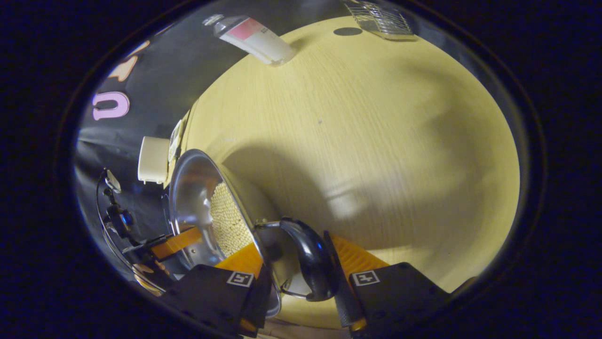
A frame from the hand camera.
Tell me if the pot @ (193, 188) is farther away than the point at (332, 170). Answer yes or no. yes
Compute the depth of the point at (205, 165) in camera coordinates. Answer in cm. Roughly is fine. 20 cm
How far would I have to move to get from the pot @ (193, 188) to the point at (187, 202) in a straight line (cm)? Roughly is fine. 4 cm
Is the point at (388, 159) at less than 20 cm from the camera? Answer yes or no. yes
